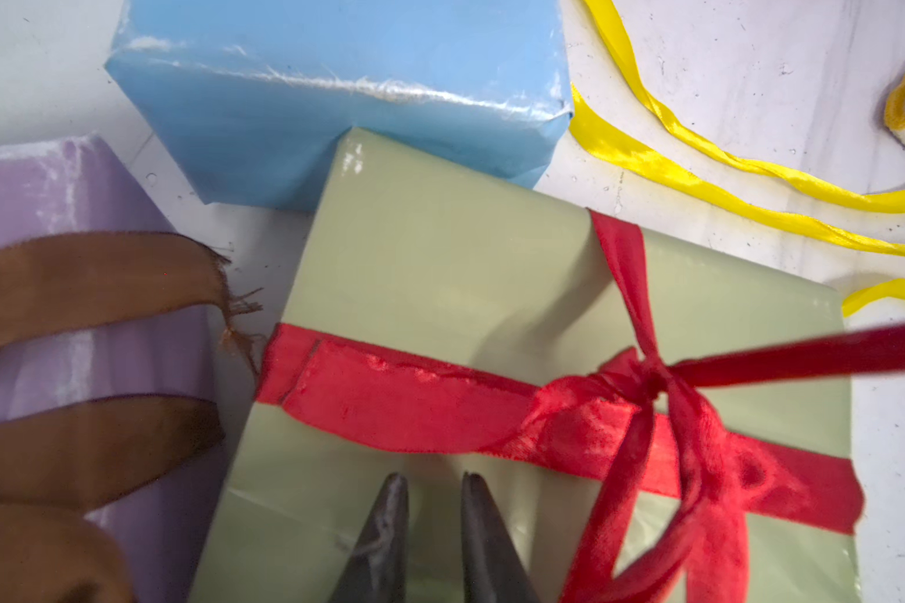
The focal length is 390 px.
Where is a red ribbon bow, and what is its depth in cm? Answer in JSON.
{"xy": [375, 394], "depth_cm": 10.0}
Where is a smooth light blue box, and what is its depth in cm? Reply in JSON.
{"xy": [285, 38], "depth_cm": 10.8}
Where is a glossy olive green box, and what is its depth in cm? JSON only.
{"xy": [452, 266], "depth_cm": 11.3}
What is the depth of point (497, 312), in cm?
11.1
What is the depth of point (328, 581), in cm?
8.8
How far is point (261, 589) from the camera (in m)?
0.086
